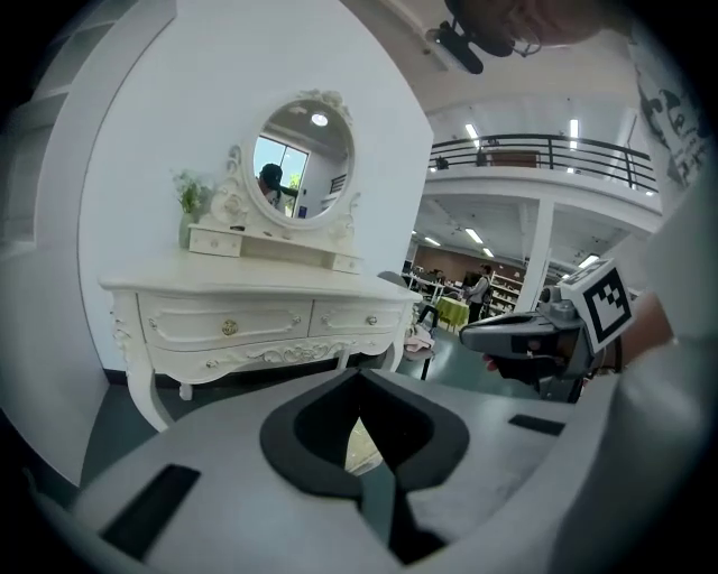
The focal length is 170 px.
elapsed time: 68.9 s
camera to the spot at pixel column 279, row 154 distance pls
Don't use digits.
Fifty-seven centimetres
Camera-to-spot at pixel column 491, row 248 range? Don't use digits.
Four hundred twelve centimetres
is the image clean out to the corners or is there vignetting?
Heavy dark vignetting at the corners
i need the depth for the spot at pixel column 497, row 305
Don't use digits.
Four hundred twenty-six centimetres
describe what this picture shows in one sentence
A fisheye gripper-camera view of an ornate white vanity with an oval mirror against a white wall, with a second handheld gripper on the right and a large two-level room with people behind.
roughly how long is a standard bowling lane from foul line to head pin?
It's about 18.3 m (60 ft) from the foul line to the head pin.
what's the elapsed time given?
68.9 s
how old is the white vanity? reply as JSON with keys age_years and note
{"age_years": null, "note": "can't tell the vanity's age from a photo"}
